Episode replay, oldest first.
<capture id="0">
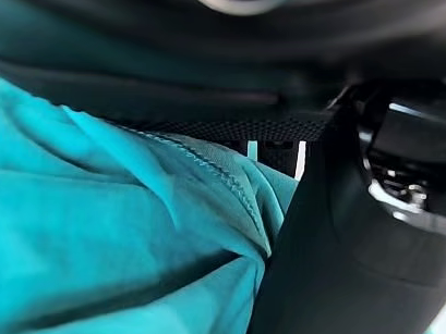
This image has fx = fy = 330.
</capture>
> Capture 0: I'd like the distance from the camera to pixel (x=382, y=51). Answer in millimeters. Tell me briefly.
Pixel (x=382, y=51) appears at a camera distance of 61 millimetres.
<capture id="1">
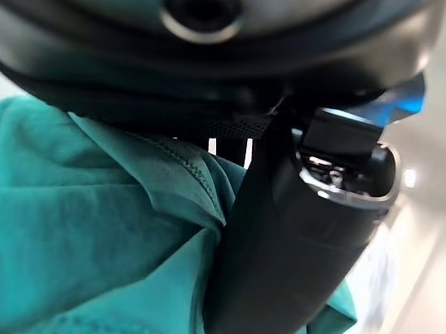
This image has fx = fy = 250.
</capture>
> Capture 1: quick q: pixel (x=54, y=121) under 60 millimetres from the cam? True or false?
False
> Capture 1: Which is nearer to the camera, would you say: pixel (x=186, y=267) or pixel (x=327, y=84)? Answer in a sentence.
Weighing pixel (x=186, y=267) against pixel (x=327, y=84) for camera distance, the nearer is pixel (x=327, y=84).
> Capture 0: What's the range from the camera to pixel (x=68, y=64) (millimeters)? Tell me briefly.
The z-distance from the camera to pixel (x=68, y=64) is 72 millimetres.
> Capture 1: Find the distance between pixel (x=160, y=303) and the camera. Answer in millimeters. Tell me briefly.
Along the camera's viewing axis, pixel (x=160, y=303) is 75 millimetres out.
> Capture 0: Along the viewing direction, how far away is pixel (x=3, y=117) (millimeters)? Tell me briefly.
Judging by eye, pixel (x=3, y=117) is 102 millimetres from the camera.
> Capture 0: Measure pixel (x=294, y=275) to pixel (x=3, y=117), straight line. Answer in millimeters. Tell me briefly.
As the crow flies, pixel (x=294, y=275) to pixel (x=3, y=117) is 92 millimetres.
